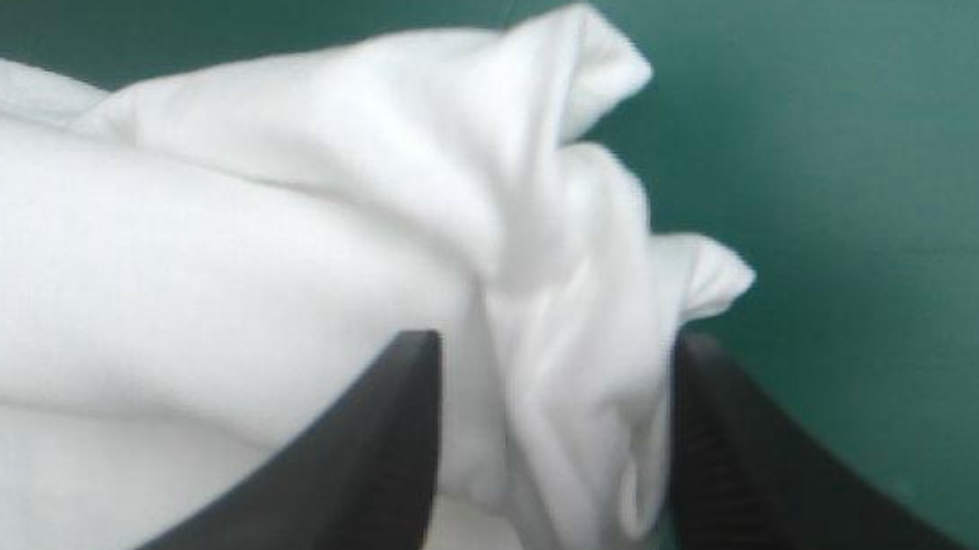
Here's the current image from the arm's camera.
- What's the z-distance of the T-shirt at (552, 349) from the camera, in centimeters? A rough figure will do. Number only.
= 12
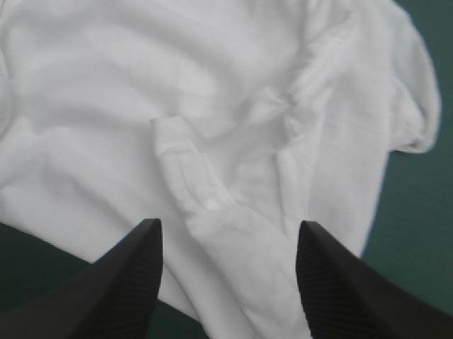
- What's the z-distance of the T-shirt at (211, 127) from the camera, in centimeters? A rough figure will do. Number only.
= 26
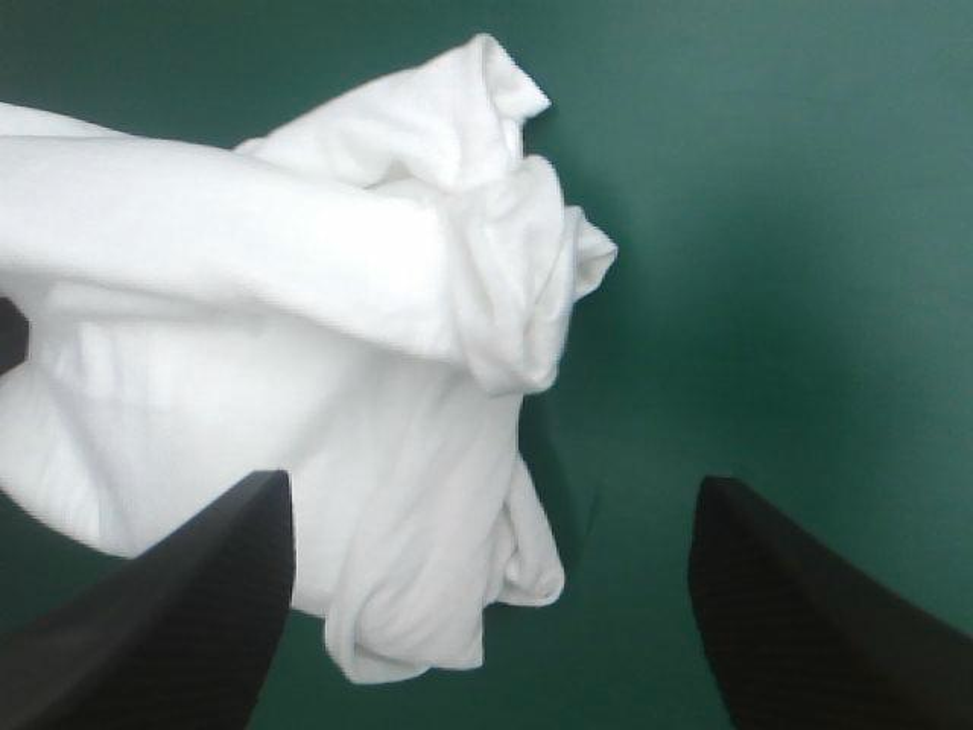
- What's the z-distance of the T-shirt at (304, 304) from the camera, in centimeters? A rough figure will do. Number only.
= 17
